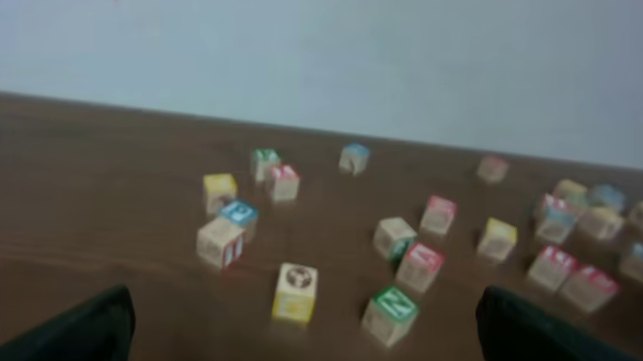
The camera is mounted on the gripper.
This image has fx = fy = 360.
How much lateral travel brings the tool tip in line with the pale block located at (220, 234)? 0.071m left
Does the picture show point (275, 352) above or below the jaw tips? below
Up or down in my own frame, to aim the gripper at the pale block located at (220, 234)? down
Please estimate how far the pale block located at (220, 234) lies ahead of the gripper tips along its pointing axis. 0.187m
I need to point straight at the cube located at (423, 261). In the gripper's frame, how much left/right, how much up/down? 0.111m right, then 0.137m down
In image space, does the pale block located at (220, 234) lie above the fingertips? yes
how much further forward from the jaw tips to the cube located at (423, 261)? 0.188m
